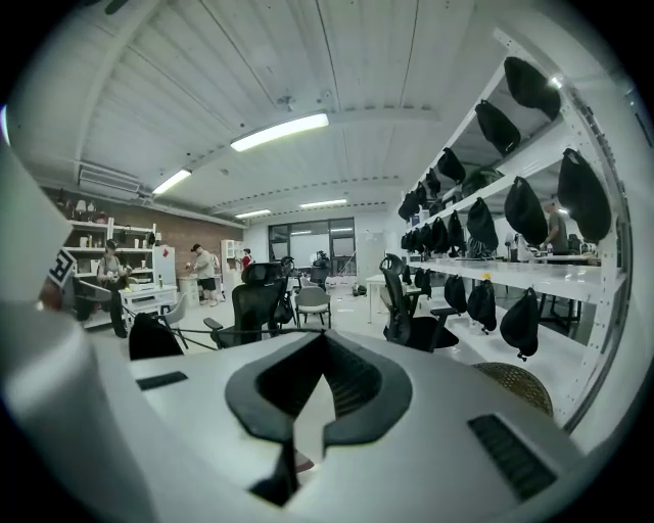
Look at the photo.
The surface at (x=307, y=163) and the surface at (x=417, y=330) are 3.03 m apart.
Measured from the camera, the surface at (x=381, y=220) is 4.55 m away.
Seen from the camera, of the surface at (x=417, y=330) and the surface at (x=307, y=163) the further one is the surface at (x=307, y=163).
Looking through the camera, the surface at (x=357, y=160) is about 2.58 m away.
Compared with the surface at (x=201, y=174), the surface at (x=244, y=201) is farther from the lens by 1.59 m.
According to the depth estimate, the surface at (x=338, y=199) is 3.76 m from the camera.
